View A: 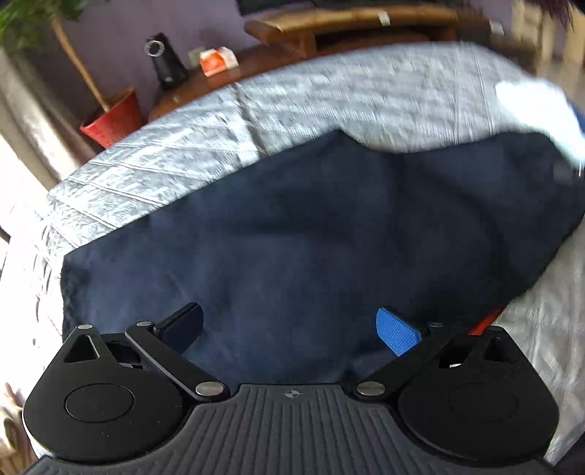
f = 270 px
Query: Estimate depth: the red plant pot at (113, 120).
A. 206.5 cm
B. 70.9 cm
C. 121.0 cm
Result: B. 70.9 cm
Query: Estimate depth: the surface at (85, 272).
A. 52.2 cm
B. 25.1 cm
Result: B. 25.1 cm
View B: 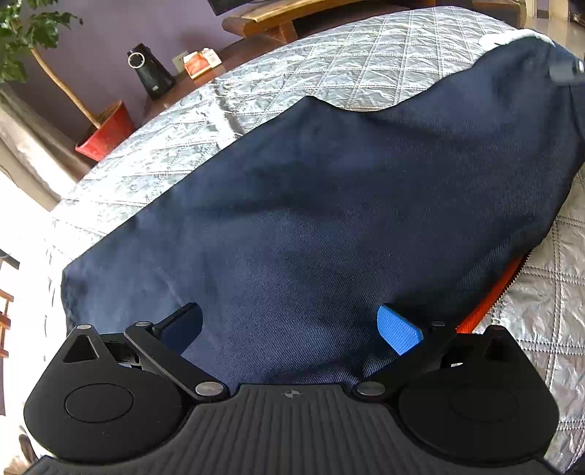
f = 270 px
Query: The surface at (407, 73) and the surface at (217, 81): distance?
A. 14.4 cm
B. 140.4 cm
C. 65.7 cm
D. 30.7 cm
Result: D. 30.7 cm
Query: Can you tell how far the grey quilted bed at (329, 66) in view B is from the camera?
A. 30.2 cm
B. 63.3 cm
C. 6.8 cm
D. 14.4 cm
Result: A. 30.2 cm
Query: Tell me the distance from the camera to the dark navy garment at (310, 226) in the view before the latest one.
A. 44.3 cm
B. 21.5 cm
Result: B. 21.5 cm
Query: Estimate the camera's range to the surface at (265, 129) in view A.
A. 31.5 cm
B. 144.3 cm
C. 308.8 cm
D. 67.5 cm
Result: A. 31.5 cm
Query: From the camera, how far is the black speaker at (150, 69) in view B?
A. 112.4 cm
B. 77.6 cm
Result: B. 77.6 cm
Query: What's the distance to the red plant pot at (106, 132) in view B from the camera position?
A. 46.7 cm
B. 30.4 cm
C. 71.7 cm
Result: C. 71.7 cm
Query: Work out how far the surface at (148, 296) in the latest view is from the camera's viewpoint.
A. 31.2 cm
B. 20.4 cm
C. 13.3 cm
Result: B. 20.4 cm
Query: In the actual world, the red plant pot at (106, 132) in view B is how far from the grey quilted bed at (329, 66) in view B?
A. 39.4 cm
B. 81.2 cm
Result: B. 81.2 cm
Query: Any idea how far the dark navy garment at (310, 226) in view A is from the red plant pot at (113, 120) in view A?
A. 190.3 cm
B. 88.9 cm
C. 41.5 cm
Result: B. 88.9 cm
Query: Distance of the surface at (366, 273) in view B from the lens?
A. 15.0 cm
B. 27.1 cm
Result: A. 15.0 cm
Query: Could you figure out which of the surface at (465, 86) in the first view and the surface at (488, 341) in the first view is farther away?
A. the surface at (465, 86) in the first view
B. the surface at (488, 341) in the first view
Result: A. the surface at (465, 86) in the first view
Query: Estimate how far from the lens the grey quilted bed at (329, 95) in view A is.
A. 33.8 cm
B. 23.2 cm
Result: A. 33.8 cm
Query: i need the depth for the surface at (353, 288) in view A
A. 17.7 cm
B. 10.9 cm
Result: A. 17.7 cm
